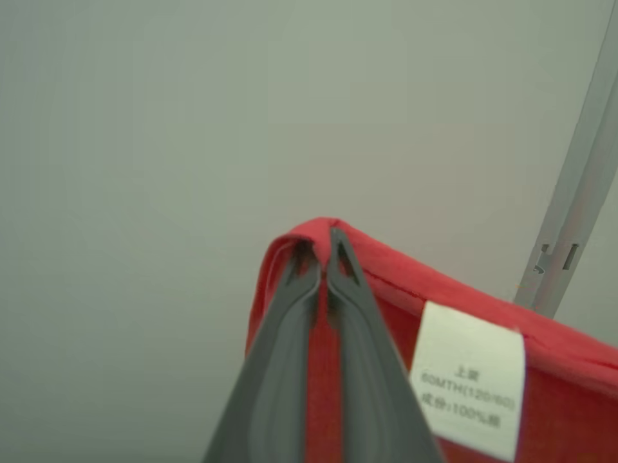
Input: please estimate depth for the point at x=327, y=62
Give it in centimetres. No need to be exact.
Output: Somewhere near 28 centimetres.
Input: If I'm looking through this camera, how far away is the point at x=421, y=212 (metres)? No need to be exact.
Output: Roughly 0.33 metres.
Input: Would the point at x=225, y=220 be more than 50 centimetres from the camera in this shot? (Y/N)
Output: N
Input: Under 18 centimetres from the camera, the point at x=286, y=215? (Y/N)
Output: N
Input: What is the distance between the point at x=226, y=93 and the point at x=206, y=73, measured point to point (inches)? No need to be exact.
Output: It comes to 1 inch.
